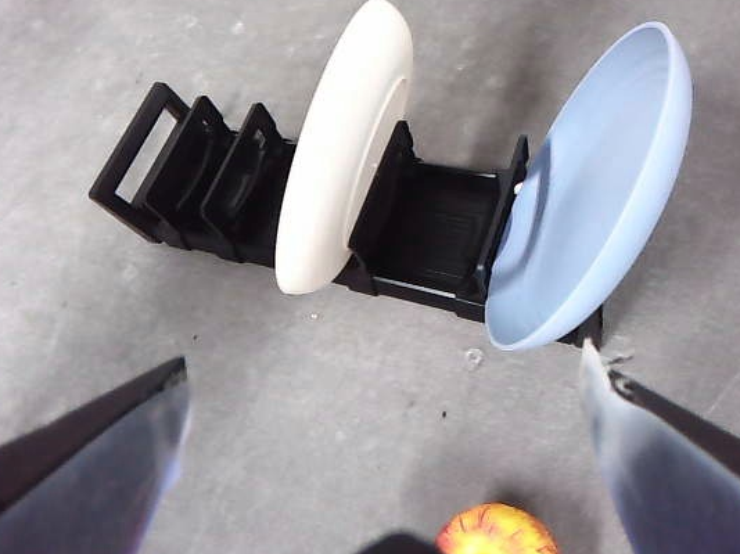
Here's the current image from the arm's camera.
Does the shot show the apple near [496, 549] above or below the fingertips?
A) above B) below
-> B
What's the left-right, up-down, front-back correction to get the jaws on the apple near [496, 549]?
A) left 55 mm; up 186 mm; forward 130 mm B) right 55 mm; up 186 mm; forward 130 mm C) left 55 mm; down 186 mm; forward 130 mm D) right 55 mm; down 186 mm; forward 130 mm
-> D
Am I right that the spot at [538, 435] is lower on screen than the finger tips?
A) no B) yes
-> B
